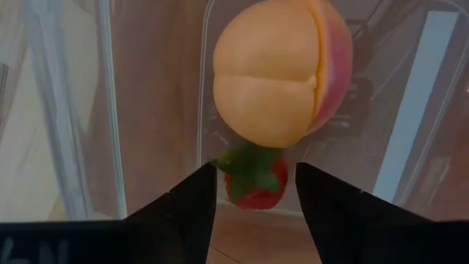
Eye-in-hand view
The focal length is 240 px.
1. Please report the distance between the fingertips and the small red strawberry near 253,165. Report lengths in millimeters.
6
